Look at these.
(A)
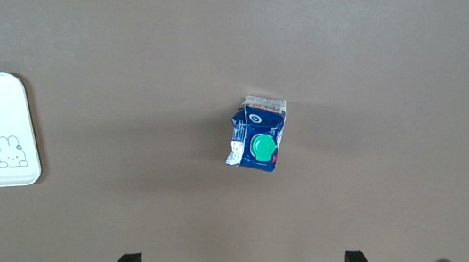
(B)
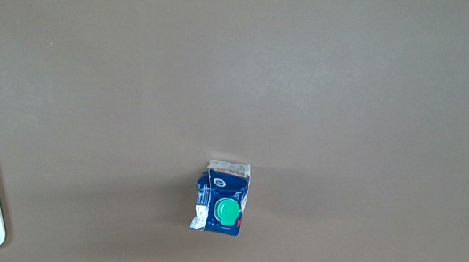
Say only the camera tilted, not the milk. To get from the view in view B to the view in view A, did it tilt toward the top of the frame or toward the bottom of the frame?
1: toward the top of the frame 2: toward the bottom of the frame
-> 2
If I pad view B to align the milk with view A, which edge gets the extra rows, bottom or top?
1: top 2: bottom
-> 2
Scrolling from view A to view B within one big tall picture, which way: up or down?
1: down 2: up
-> 2
